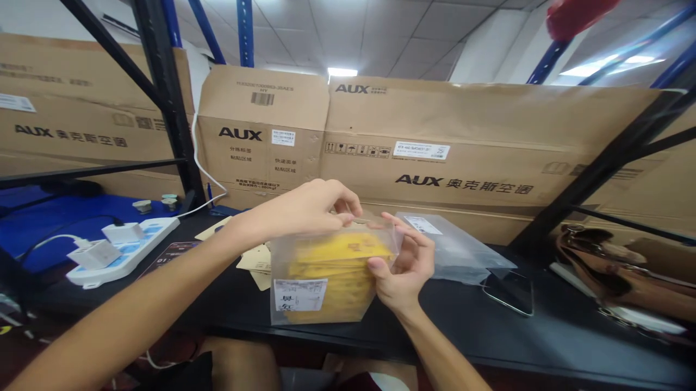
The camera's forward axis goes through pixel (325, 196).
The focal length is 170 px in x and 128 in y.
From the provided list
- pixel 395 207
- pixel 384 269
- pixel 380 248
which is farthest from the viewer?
pixel 395 207

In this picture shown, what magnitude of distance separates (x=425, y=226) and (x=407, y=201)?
0.109m

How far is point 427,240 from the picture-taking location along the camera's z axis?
0.207 m

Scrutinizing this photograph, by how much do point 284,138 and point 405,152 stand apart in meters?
0.339

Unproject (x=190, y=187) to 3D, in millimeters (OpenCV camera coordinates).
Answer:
(-456, -39, 578)

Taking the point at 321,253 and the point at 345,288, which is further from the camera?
the point at 345,288

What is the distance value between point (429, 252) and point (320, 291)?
148 mm

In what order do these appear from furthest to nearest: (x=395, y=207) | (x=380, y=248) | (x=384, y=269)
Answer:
(x=395, y=207) > (x=380, y=248) > (x=384, y=269)

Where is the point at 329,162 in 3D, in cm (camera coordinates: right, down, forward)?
(1.2, -13.1, 50.6)

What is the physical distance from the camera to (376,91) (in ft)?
1.418

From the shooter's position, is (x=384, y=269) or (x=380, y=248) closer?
(x=384, y=269)

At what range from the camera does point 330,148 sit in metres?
0.488

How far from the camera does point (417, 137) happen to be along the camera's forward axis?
18.03 inches

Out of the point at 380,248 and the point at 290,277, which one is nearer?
the point at 290,277

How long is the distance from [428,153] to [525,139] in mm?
242

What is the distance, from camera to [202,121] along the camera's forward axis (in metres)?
0.478

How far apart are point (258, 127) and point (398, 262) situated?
0.528 metres

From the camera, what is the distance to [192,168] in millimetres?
545

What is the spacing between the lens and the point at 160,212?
578mm

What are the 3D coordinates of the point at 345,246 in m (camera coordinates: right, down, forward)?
(0.025, 0.082, 0.213)

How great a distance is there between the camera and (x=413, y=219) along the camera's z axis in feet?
1.616

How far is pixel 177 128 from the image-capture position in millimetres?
468

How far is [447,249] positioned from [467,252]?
0.128 feet
